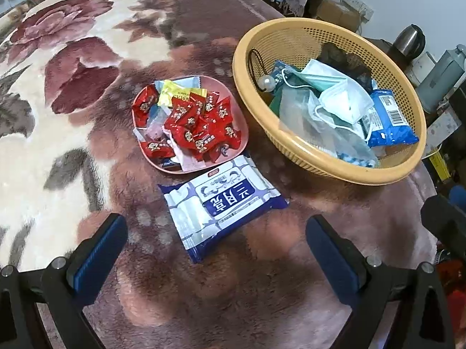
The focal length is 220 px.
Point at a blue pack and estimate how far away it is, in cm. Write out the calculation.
Pixel: (214, 203)
Opposite edges: (175, 226), (259, 172)
Span in pixels = √((259 - 175)² + (226 - 172)²) = 100 px
Physical span ≈ 11.2 cm
Distance = focal length · physical span / span in pixels = 220 · 11.2 / 100 = 24.6 cm
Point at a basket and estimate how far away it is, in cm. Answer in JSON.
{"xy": [293, 41], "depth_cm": 30.0}
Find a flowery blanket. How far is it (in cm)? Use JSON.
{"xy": [36, 149], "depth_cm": 24.0}
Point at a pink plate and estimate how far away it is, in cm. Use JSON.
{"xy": [208, 83], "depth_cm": 30.3}
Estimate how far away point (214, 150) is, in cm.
25.7
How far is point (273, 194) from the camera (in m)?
0.245
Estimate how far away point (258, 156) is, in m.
0.286
